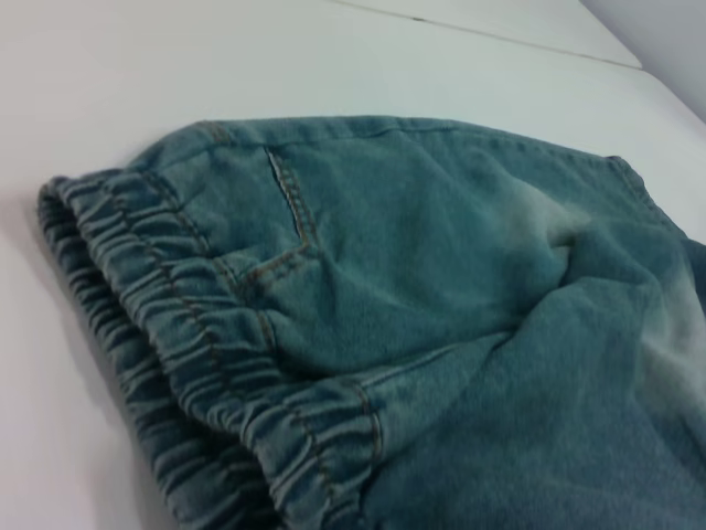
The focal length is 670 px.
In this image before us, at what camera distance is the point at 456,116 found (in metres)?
0.486

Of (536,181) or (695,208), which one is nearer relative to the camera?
(536,181)

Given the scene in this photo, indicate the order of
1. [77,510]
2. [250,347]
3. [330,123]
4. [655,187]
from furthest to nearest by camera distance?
[655,187] > [330,123] > [250,347] > [77,510]

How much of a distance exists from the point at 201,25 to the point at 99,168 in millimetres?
151

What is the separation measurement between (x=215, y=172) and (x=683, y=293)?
0.289m

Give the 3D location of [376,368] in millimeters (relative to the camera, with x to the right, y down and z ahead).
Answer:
(12, 38, 257)

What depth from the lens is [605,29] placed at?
0.927 meters

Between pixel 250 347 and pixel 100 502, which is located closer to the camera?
pixel 100 502

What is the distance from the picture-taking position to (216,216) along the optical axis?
27.5 centimetres

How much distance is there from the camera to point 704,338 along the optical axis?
15.19 inches

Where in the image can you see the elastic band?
[189, 343]

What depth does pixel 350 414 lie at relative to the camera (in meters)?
0.228

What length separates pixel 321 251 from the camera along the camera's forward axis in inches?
11.60

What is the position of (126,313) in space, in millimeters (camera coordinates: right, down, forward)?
(-74, 15, 228)

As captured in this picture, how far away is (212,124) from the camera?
12.36 inches

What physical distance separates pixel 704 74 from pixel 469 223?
25.83 inches

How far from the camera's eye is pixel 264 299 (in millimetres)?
253

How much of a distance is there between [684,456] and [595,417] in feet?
0.195
